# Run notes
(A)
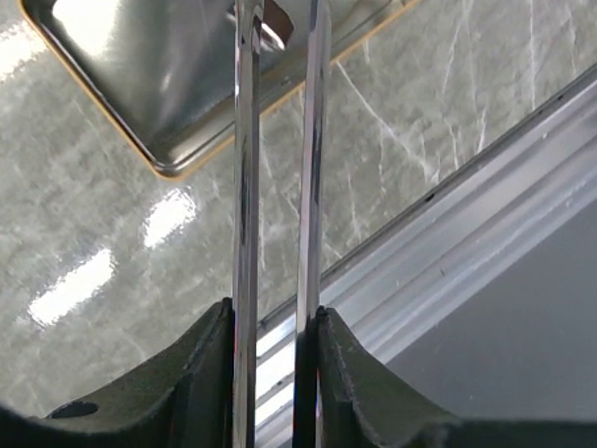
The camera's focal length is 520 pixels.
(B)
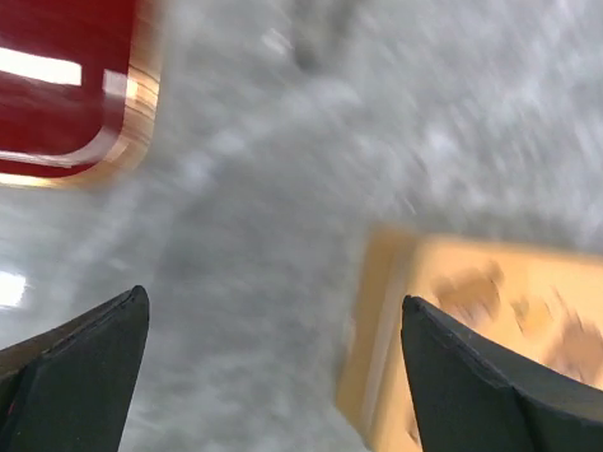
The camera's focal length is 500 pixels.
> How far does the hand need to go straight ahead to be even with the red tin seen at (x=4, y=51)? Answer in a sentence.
The gripper's remaining advance to be level with the red tin seen at (x=4, y=51) is 99 mm.
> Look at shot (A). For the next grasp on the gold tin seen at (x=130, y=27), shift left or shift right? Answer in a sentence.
Relative to the end effector, the gold tin seen at (x=130, y=27) falls on the left.
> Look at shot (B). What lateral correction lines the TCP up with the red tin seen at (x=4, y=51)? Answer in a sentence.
Relative to the jaws, the side-to-side position of the red tin seen at (x=4, y=51) is 109 mm to the left.
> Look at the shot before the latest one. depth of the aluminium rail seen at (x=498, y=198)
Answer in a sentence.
The camera is separated from the aluminium rail seen at (x=498, y=198) by 403 mm.
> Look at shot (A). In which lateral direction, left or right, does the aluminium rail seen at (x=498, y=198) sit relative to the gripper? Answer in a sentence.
To grasp the aluminium rail seen at (x=498, y=198), the jaws have to slide right.
